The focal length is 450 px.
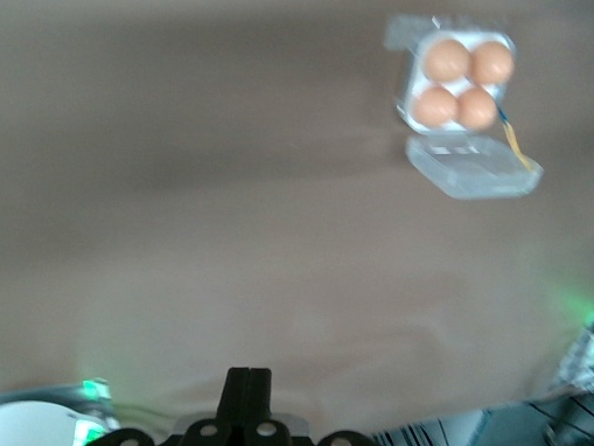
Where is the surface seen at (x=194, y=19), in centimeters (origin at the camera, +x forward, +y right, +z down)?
(38.7, -8.9, -17.7)

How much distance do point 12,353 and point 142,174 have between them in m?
0.302

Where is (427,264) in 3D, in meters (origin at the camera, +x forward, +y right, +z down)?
(0.644, 0.183, 0.058)

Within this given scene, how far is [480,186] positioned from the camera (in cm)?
42.4

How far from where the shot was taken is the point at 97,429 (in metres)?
0.640

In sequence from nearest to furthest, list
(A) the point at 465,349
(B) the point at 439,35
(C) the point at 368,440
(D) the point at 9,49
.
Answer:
(C) the point at 368,440 → (D) the point at 9,49 → (B) the point at 439,35 → (A) the point at 465,349

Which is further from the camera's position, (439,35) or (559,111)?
(559,111)

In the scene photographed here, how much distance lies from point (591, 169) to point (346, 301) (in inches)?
14.74

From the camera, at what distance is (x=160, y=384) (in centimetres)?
64.8

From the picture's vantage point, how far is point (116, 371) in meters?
0.610

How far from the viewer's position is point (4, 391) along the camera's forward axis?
0.578 m

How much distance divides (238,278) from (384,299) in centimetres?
22.6

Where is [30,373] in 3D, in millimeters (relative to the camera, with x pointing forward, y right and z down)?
(571, -348, 196)

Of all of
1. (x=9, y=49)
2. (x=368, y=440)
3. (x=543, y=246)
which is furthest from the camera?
(x=543, y=246)

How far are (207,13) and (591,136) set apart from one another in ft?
1.628

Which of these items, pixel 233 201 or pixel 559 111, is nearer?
pixel 233 201

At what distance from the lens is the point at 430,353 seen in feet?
2.533

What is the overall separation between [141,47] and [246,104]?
0.109 meters

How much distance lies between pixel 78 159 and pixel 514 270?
0.619m

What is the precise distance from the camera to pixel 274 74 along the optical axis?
17.05 inches

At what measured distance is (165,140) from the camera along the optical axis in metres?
0.442

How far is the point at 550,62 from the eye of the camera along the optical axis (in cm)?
50.8

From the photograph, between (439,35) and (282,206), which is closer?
(439,35)
